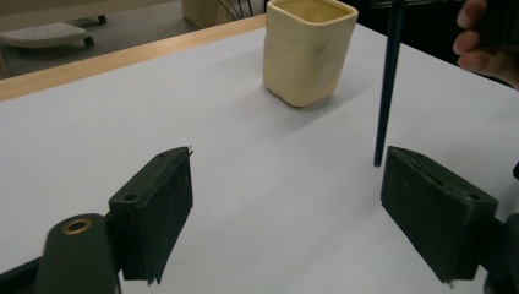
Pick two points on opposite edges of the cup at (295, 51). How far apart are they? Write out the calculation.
Physical span ≈ 9.7 cm
Edges: (263, 49), (345, 56)
Span in the image = √((345 − 263)² + (56 − 49)²) = 82 px
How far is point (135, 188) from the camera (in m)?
0.069
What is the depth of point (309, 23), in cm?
25.9
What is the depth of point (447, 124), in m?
0.336
